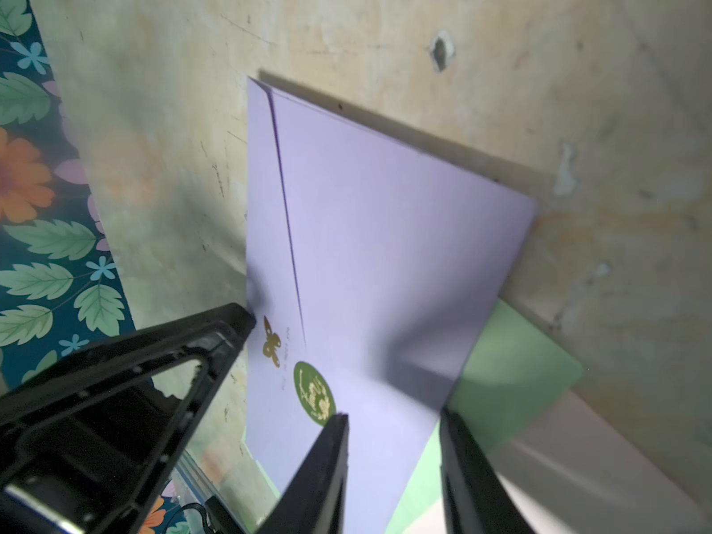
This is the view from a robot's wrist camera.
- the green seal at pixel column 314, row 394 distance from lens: 145 millimetres.
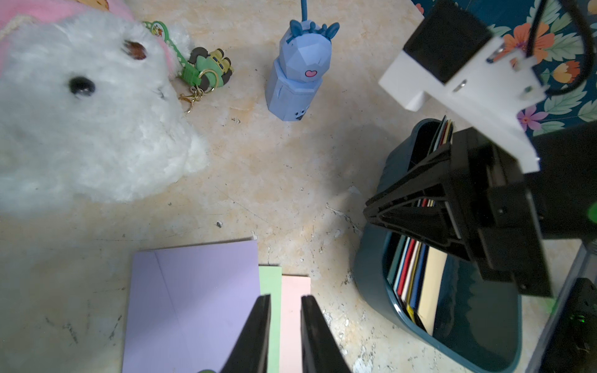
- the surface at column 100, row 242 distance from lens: 184 millimetres.
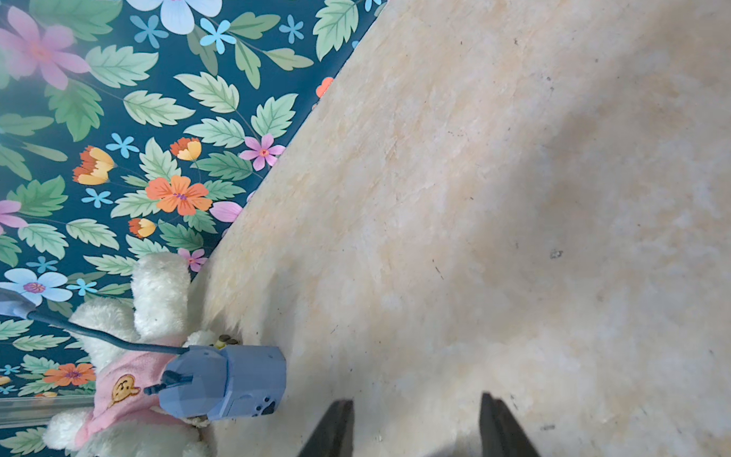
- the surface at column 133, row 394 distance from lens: 464 millimetres.
